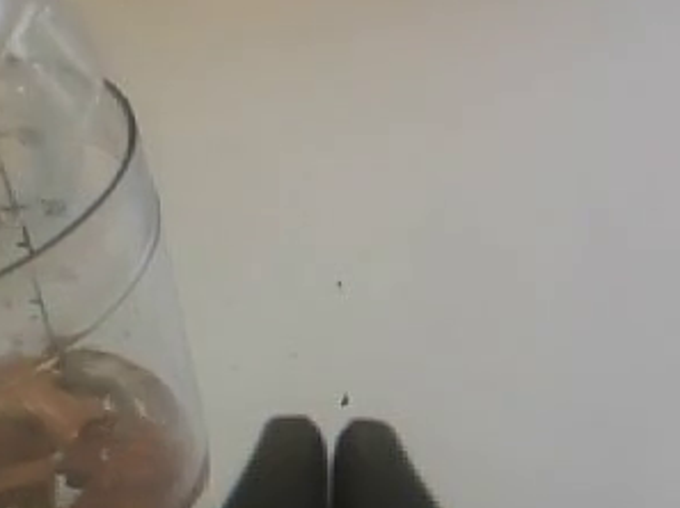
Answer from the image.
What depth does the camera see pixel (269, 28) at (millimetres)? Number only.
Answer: 581
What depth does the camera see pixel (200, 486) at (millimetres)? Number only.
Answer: 330
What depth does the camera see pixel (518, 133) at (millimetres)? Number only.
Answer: 483
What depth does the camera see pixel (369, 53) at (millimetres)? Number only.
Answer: 551
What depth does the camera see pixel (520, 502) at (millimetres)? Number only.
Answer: 327
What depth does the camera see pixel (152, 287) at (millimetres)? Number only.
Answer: 399
